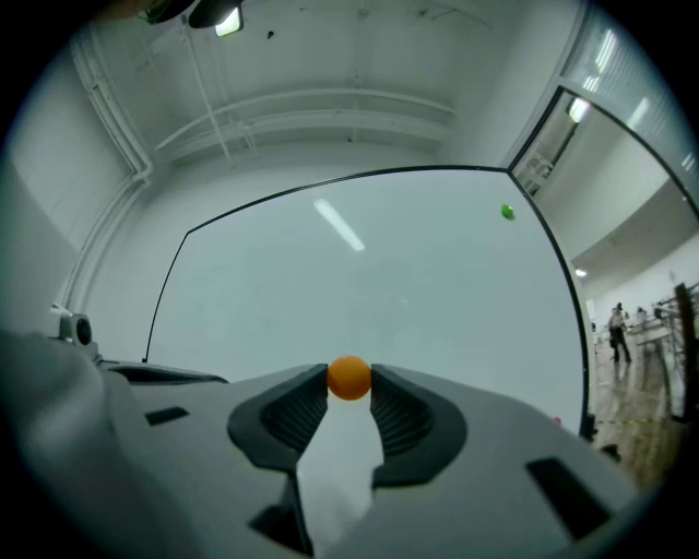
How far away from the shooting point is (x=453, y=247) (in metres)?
0.243

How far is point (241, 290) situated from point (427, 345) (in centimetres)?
35.2

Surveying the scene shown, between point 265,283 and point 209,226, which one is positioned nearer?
point 265,283

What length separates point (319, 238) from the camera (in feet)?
1.027

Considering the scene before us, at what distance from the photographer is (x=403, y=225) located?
0.281 m

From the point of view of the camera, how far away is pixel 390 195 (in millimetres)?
320

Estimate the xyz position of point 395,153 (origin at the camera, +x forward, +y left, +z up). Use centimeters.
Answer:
(154.0, -49.8, 141.6)

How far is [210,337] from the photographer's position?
28.0 cm

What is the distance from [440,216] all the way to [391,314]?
204 mm

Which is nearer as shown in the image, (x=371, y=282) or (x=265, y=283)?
(x=371, y=282)

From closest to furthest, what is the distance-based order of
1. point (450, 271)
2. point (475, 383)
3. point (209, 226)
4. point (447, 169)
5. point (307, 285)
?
point (475, 383) < point (450, 271) < point (307, 285) < point (447, 169) < point (209, 226)

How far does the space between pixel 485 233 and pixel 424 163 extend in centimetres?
183.1

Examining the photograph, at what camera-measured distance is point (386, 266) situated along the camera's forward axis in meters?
0.256

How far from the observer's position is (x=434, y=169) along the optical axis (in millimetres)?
331

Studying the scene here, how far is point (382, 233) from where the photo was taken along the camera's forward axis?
28.4cm

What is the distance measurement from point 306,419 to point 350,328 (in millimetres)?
161

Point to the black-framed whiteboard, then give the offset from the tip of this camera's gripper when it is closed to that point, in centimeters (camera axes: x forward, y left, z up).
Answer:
(327, 294), offset (15.3, 3.1, 3.1)

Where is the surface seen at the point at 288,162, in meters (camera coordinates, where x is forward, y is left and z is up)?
(1.353, 0.608, 1.155)

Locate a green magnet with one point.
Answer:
[507, 213]
